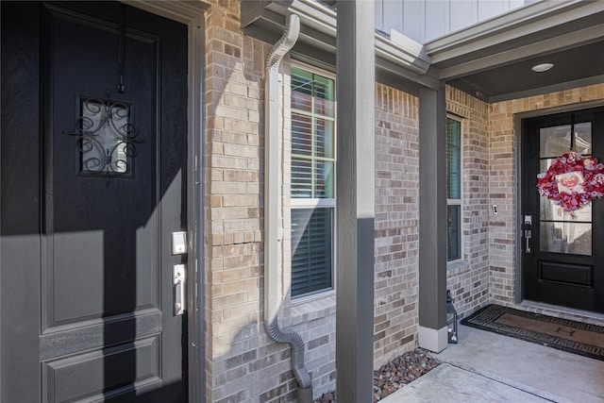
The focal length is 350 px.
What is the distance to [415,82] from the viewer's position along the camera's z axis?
3.10 m

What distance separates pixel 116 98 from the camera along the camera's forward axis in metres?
1.72

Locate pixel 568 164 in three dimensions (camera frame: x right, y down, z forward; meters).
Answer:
(3.11, -0.43, 4.08)

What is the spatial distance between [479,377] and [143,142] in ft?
9.83

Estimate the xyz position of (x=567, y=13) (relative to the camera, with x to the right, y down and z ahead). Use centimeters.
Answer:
(174, -123, 229)

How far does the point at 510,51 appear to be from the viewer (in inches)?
109

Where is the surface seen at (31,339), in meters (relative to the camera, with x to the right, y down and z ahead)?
(-1.17, 0.60, 1.51)

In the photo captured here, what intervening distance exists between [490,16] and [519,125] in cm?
223

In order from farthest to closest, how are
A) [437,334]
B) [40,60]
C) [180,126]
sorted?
[437,334] → [180,126] → [40,60]

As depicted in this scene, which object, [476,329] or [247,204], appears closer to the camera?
[247,204]

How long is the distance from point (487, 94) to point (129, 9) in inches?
166

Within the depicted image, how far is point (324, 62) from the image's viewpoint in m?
2.54

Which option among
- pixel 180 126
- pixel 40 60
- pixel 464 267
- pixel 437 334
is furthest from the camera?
pixel 464 267

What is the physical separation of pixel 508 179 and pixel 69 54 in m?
4.69

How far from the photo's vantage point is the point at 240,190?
2.02m

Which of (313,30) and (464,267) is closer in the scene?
(313,30)

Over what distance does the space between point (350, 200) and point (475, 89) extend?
3.55m

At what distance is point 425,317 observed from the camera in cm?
336

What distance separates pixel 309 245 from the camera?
8.55 ft

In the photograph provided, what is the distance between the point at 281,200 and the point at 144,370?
3.93ft

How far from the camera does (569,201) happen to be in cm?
405

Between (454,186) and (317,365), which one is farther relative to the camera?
(454,186)

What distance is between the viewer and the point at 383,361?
3.02 m
